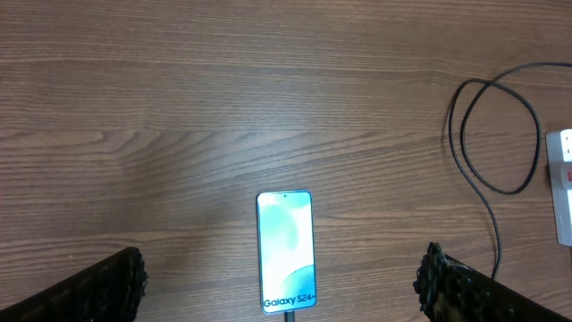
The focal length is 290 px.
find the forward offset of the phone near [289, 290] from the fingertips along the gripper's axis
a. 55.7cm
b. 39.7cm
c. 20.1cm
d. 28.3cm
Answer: c.
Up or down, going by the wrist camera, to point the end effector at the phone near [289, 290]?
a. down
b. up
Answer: a.
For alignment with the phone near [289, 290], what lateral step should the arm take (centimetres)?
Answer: Right by 0.3cm.
